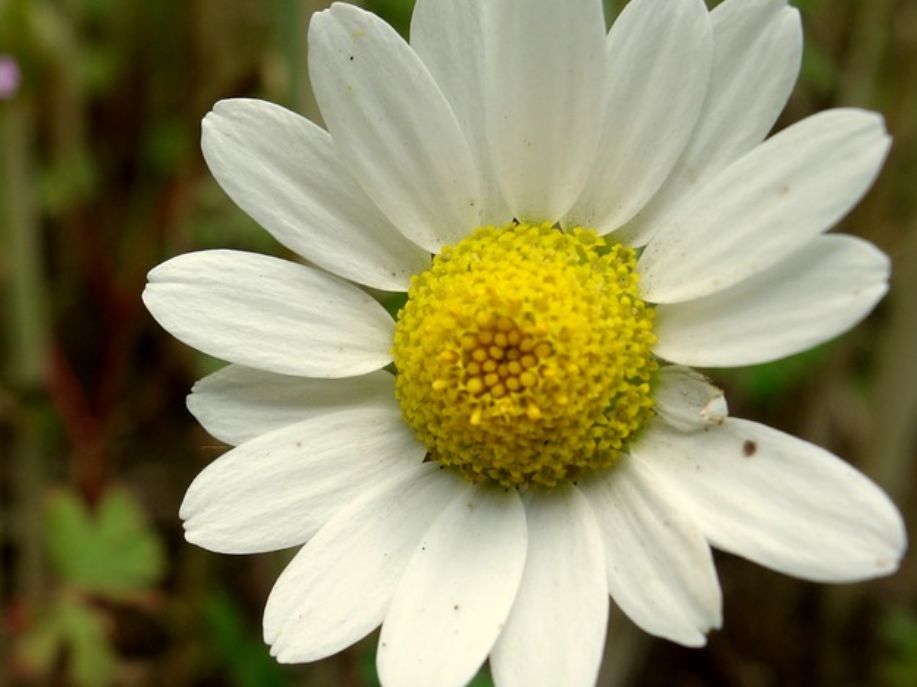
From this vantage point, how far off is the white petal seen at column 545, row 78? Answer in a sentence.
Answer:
The white petal seen at column 545, row 78 lies at roughly 0.086 m from the camera.
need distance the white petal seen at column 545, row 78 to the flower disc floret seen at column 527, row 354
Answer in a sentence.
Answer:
Taking depth into account, the white petal seen at column 545, row 78 and the flower disc floret seen at column 527, row 354 are 0.013 m apart.
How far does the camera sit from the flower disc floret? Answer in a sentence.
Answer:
Seen from the camera, the flower disc floret lies at a depth of 0.086 m.
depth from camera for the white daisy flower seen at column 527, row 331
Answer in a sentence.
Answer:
Along the camera's viewing axis, the white daisy flower seen at column 527, row 331 is 0.086 m out.
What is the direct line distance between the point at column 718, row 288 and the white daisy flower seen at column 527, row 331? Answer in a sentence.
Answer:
In the real scene, the point at column 718, row 288 and the white daisy flower seen at column 527, row 331 are separated by 0.009 m, point to point.
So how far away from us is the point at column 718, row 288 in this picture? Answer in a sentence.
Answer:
Measured from the camera, the point at column 718, row 288 is 0.083 m away.
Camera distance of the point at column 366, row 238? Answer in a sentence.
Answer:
Measured from the camera, the point at column 366, row 238 is 0.091 m away.
